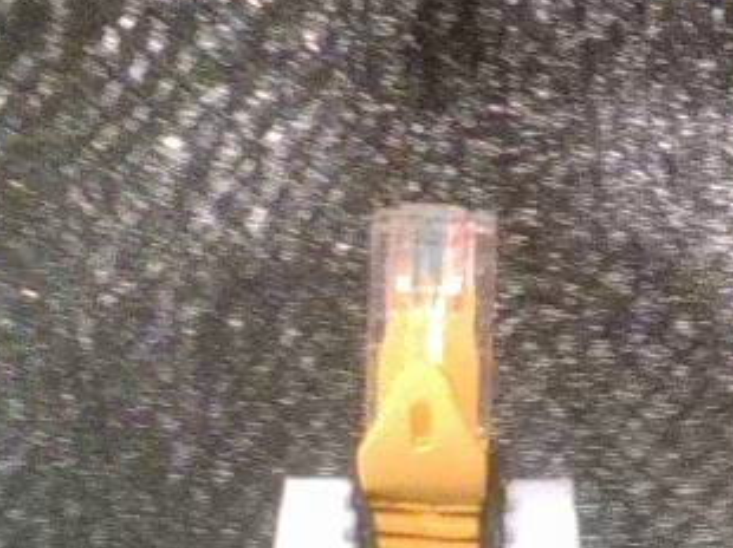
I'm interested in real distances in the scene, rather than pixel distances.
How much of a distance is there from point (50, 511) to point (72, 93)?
10.2cm

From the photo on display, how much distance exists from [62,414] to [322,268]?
7.4cm

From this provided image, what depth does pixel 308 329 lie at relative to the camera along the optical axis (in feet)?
1.149

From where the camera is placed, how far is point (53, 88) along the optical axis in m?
0.358

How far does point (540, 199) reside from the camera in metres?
0.344

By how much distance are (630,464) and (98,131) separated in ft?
0.499

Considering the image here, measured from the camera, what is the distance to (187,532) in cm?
35.3

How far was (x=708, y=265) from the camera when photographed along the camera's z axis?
339 mm

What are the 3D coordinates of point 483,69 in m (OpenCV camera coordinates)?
(0.028, -0.049, 0.345)

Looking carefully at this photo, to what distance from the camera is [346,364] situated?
349mm

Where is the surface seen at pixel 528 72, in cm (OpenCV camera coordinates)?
(3.9, -4.9, 34.4)

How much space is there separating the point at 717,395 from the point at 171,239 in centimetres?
13.7

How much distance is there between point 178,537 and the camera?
35.4 cm

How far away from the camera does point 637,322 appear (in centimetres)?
34.1
